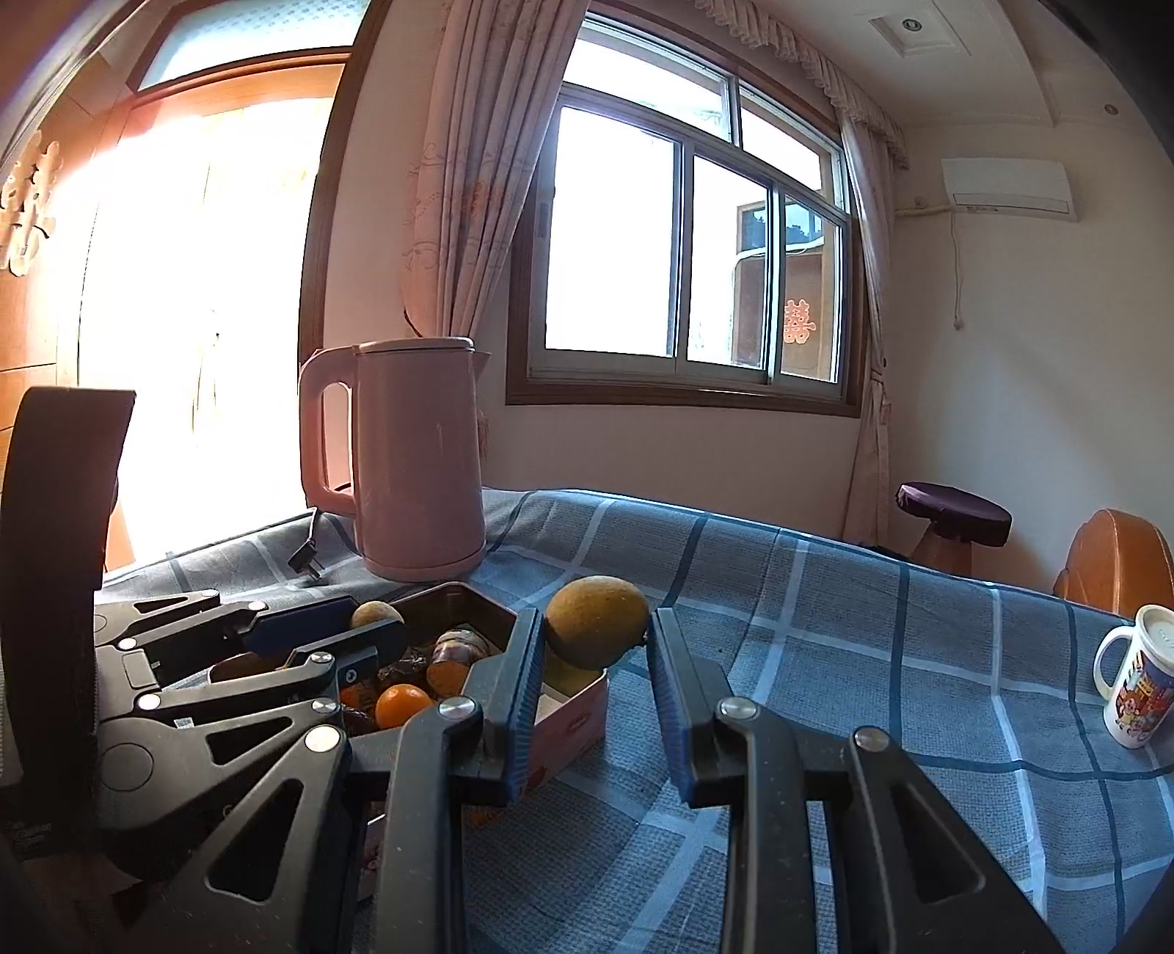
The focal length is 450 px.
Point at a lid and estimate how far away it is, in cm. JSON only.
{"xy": [401, 343], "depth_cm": 35.0}
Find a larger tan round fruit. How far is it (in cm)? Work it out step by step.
Pixel: (596, 617)
Opposite edges: (547, 623), (647, 623)
Apparent size = 647 - 547 = 100 px
True size ≈ 2.6 cm
Distance = focal length * true size / apparent size = 450 * 2.6 / 100 = 11.7 cm
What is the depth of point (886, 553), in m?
2.086
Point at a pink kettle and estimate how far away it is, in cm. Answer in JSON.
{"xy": [413, 498], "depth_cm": 39.7}
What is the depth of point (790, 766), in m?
0.060
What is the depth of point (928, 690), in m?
0.254
